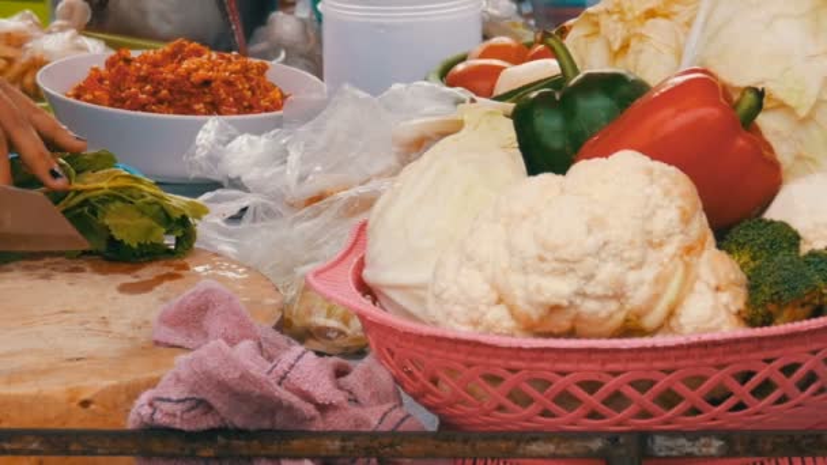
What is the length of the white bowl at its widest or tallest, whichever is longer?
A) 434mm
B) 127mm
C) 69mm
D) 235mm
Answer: D)
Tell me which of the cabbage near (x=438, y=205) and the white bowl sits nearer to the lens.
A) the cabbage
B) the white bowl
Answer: A)
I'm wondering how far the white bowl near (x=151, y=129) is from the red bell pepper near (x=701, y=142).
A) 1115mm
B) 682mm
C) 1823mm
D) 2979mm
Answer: B)
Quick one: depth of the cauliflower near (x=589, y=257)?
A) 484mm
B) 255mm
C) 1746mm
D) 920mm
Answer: D)
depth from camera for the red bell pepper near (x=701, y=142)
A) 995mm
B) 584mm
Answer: A)
